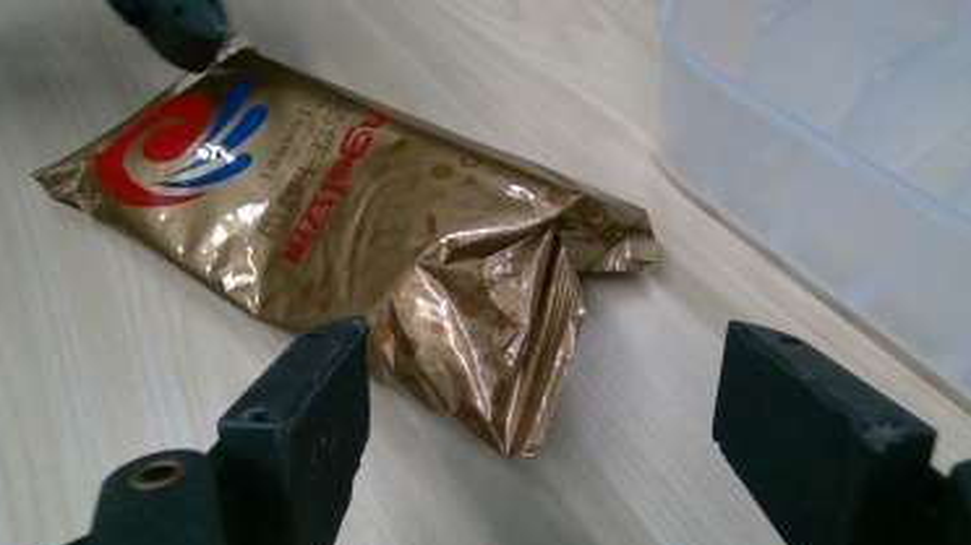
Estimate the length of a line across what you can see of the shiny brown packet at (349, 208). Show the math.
Real size ≈ 6.9 cm
Opposite edges: (285, 326), (401, 116)
Size in the image = √((401 − 285)² + (326 − 116)²) = 240 px
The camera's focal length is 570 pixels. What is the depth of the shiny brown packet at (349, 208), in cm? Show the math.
Depth = focal length × real size / size in the image = 570 × 6.9 / 240 = 16.4 cm
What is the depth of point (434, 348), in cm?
13.7
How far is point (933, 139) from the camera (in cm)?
18.6
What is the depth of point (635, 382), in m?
0.153
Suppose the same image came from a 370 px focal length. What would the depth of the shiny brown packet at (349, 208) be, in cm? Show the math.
Depth = focal length × real size / size in the image = 370 × 6.9 / 240 = 10.6 cm
